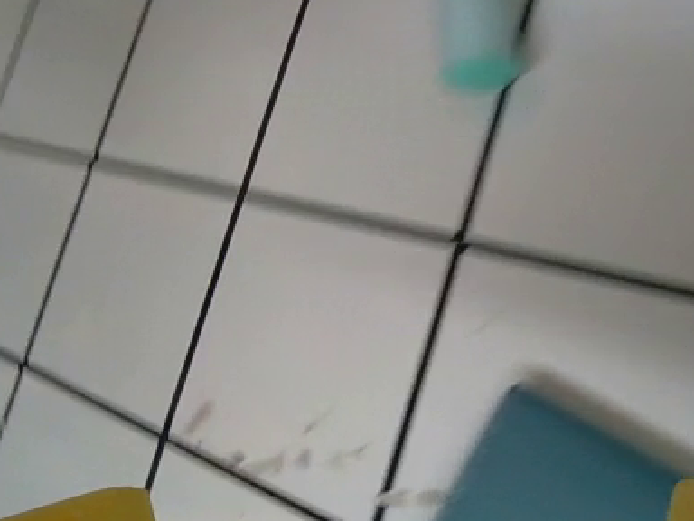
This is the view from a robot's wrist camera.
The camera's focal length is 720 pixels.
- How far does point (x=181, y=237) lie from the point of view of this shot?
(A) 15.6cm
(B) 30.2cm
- B
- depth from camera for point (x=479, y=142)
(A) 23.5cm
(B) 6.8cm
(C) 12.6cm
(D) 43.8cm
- A
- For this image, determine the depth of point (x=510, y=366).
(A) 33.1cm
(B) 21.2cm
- B
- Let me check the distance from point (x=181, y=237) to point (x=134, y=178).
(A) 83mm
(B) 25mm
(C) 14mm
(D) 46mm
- D
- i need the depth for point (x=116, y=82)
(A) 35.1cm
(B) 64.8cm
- A
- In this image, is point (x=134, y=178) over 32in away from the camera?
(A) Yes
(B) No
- B
